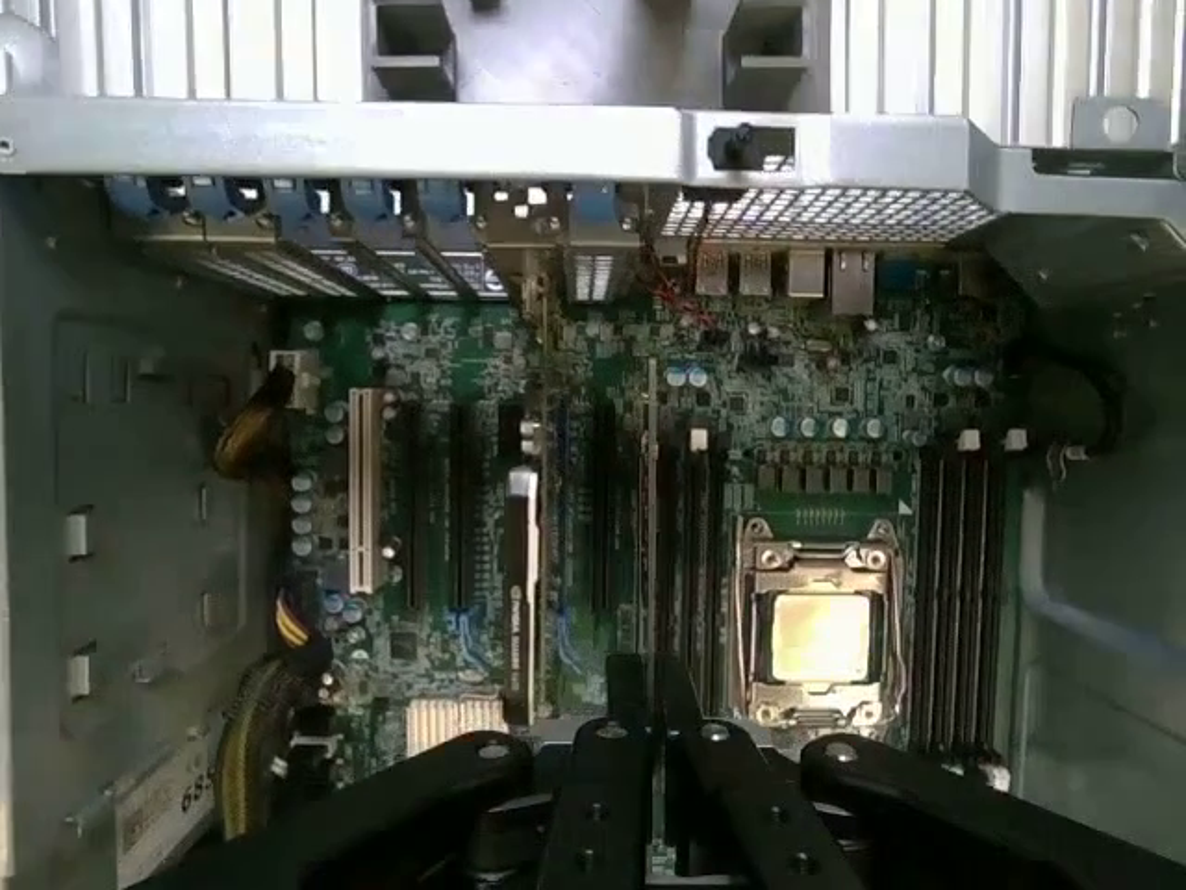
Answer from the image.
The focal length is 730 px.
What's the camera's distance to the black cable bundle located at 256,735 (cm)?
Around 23.8 cm.

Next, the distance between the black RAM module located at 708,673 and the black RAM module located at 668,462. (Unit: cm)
Around 9.5 cm.

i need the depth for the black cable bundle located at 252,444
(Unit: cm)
Around 25.0 cm.

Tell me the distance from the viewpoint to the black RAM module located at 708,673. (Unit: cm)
Around 31.9 cm.

